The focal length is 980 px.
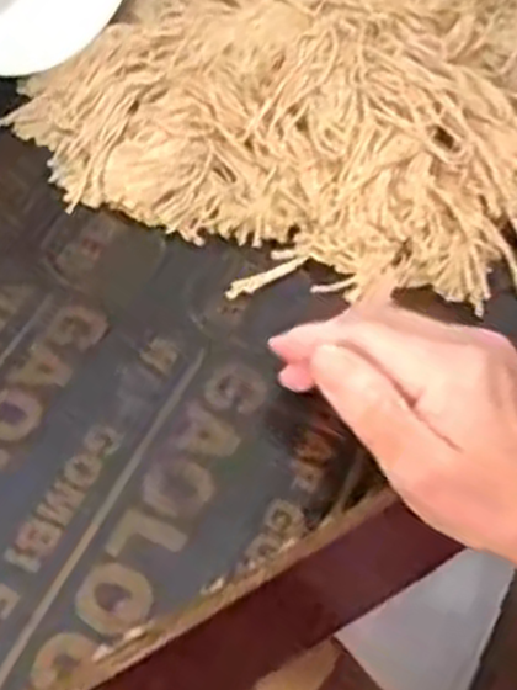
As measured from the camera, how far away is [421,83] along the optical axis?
50.4cm

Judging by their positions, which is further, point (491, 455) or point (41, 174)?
point (41, 174)

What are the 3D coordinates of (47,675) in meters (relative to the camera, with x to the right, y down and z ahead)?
(-0.074, 0.115, 0.349)

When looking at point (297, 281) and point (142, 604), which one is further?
point (297, 281)

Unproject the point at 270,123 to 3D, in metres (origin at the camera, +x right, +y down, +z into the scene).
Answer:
(0.007, -0.119, 0.523)

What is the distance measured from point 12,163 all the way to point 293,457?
0.245 meters

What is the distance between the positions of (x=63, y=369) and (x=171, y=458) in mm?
71

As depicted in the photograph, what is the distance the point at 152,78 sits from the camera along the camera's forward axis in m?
0.551

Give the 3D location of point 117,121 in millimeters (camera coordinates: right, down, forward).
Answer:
(-79, -126, 538)

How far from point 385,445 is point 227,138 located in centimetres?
21.2

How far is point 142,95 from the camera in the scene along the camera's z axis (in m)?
0.546

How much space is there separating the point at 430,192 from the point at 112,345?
17.7 centimetres

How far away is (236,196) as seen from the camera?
0.521 meters

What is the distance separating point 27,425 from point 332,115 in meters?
0.229

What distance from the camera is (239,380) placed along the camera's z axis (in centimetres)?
45.7

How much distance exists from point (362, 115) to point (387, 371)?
178 mm

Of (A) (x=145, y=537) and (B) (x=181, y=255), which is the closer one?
(A) (x=145, y=537)

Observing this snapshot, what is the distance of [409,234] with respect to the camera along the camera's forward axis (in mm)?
497

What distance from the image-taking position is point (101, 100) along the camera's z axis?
0.544 meters

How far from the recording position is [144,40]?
561 millimetres

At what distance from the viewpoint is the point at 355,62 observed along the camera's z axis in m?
0.525
